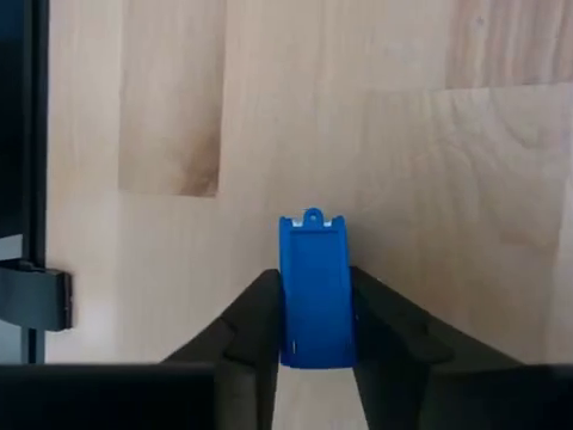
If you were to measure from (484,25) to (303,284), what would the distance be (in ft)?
0.23

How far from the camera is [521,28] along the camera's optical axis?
0.08 m

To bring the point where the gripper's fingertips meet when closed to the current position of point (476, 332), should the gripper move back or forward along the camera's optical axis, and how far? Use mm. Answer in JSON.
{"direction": "back", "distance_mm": 18}

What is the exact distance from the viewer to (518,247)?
0.09m

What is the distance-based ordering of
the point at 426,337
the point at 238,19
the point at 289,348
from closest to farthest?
the point at 426,337 → the point at 289,348 → the point at 238,19

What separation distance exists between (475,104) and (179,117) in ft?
0.28

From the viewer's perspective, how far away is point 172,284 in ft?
0.42

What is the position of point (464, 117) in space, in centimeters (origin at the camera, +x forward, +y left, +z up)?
(9.0, -4.1, 2.2)

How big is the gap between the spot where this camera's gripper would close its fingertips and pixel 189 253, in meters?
0.04

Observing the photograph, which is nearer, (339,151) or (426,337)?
(426,337)

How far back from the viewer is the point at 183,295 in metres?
0.13

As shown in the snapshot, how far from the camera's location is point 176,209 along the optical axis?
12.5 cm

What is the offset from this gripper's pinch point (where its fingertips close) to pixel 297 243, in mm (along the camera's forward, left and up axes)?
(-16, 4, 13)

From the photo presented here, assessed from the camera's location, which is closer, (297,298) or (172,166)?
(297,298)

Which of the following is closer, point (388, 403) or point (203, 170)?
point (388, 403)

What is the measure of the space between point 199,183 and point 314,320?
5.7 centimetres

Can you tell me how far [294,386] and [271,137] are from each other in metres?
0.07

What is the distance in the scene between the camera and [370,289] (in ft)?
0.29

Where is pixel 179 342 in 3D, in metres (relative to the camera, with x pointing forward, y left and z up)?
(0.128, 0.036, -0.043)

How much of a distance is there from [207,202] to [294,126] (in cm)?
3.6

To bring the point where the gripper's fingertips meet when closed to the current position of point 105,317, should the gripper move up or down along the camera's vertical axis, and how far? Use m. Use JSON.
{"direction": "down", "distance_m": 0.019}

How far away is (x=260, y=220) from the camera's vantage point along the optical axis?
0.369 feet

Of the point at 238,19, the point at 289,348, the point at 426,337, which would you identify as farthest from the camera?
the point at 238,19

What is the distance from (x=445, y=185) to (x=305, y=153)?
0.120 ft

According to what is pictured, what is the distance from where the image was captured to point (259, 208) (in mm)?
112

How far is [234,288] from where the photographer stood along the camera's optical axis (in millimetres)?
118

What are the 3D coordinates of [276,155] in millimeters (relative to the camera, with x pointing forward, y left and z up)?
(109, 3, 17)
